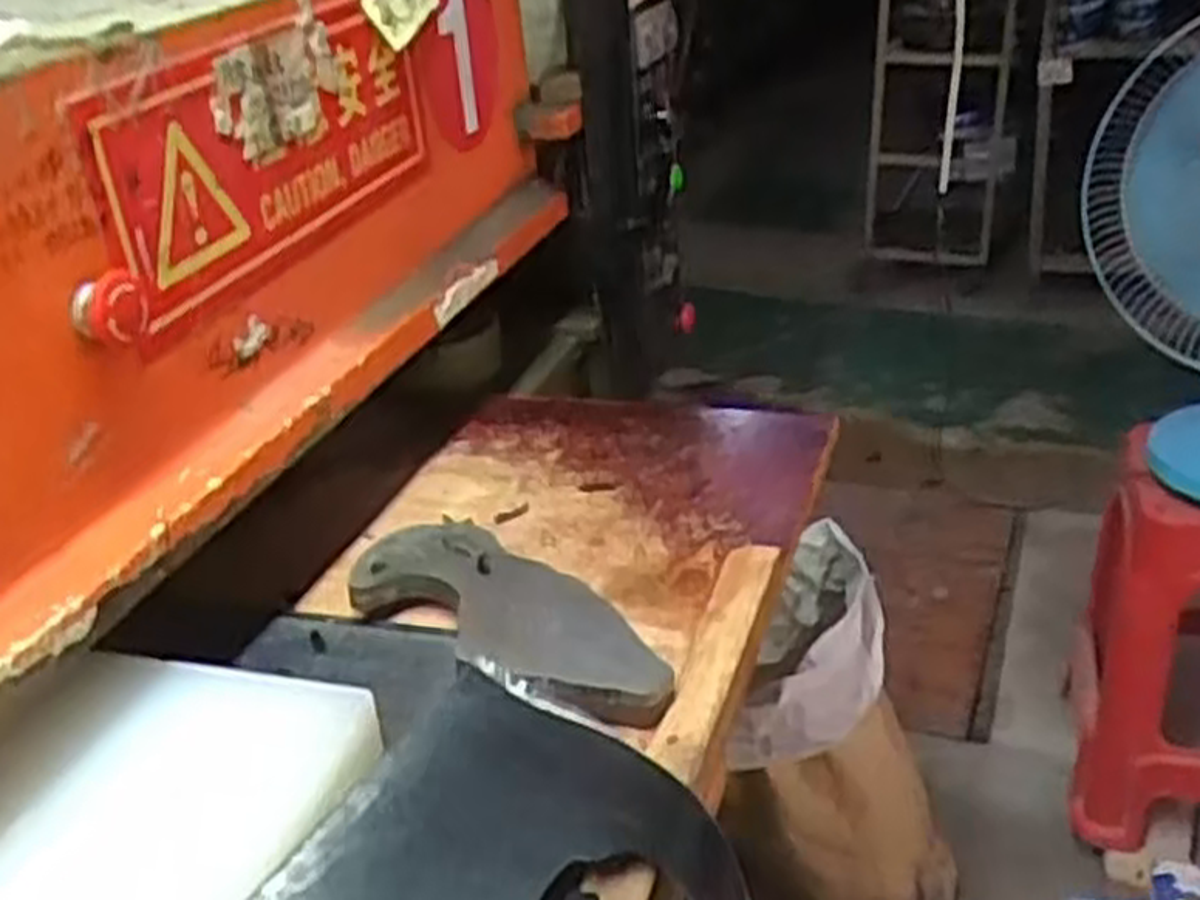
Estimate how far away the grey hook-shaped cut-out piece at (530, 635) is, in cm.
73.6
